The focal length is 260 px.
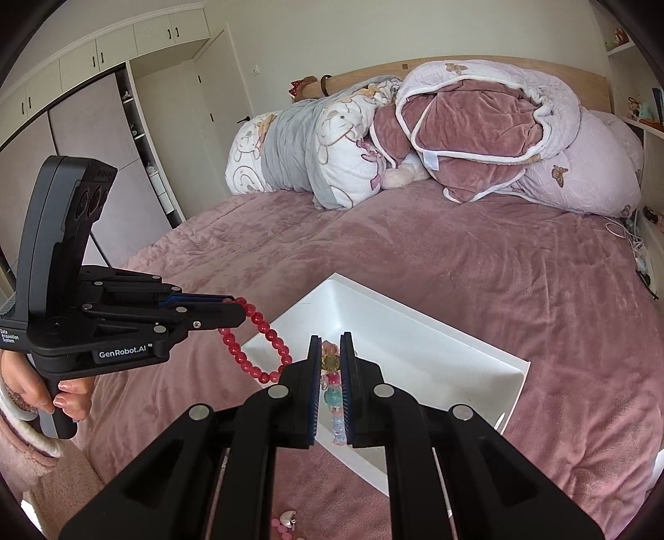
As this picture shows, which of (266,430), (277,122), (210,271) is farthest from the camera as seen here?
(277,122)

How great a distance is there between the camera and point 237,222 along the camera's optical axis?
3.232 ft

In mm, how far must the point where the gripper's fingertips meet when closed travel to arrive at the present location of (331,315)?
271

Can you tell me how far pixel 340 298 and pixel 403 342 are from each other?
112 millimetres

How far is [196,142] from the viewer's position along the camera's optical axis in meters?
2.37

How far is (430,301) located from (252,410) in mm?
411

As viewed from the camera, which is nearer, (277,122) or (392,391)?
(392,391)

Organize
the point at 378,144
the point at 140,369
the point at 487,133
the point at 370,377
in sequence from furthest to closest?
the point at 378,144 → the point at 487,133 → the point at 140,369 → the point at 370,377

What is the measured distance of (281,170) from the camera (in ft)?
3.39

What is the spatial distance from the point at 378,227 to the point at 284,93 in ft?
5.41

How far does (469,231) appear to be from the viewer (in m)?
0.56

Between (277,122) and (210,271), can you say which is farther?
(277,122)

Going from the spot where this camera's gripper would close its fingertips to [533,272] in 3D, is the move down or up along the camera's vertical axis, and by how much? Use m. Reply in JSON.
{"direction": "up", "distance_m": 0.044}

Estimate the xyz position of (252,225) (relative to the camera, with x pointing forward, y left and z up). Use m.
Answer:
(0.928, 0.300, 0.193)

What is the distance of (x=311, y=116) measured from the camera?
0.85 meters

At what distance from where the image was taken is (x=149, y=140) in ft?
5.12

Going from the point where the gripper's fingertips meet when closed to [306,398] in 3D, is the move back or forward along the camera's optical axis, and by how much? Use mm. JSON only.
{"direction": "back", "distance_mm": 49}

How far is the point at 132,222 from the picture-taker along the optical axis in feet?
5.51

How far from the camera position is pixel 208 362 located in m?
0.37

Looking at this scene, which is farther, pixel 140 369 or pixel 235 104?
pixel 235 104

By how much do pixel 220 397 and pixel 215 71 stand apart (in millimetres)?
2915

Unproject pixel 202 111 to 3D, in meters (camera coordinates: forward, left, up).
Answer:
(2.245, 1.513, 1.921)

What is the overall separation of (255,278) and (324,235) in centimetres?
18.9

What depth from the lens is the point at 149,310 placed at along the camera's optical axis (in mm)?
118

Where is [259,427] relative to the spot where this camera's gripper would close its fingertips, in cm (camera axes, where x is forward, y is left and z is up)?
(-6.7, 2.2, -0.7)

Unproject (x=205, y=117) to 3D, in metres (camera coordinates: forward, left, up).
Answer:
(2.296, 1.483, 1.863)

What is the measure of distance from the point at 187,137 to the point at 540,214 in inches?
124.26
